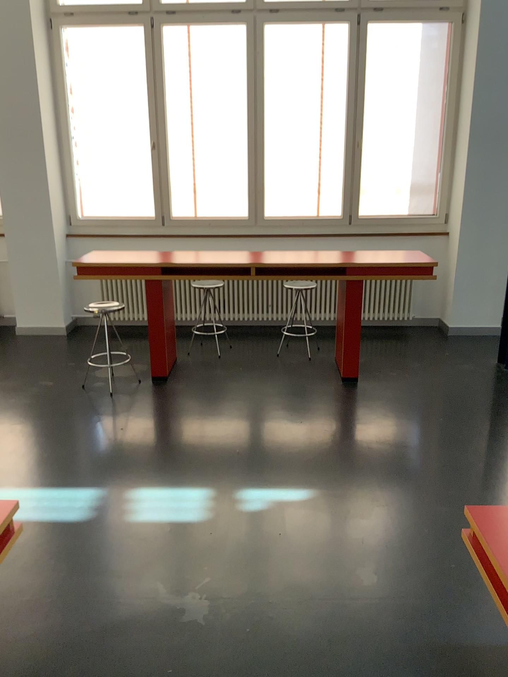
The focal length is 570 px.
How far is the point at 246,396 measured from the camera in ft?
12.9

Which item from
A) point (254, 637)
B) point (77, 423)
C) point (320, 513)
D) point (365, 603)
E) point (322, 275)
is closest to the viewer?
point (254, 637)

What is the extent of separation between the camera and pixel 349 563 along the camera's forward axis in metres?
2.28

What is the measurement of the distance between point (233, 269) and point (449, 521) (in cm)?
217

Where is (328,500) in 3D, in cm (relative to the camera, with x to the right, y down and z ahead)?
(36, 81, 272)

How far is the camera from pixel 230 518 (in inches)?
101

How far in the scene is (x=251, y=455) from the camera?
10.3ft

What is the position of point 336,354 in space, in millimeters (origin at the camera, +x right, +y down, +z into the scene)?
(606, 170, 4125)

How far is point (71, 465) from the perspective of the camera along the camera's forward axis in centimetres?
303

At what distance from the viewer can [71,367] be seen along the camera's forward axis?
450 cm

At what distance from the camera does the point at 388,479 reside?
2895mm

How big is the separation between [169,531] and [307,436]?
3.73 ft

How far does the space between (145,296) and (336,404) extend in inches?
61.1

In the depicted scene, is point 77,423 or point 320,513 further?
point 77,423

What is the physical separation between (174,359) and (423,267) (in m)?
2.06

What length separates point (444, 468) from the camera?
2982 millimetres

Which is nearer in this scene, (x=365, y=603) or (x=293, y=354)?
(x=365, y=603)

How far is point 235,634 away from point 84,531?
888mm

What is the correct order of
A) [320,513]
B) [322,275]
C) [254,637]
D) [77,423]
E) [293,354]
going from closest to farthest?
[254,637]
[320,513]
[77,423]
[322,275]
[293,354]

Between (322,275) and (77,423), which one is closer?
(77,423)

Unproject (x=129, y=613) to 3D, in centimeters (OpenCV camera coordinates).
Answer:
(-44, 102, 204)

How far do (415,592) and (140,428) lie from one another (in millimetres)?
1890

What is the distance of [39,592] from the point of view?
2.14m
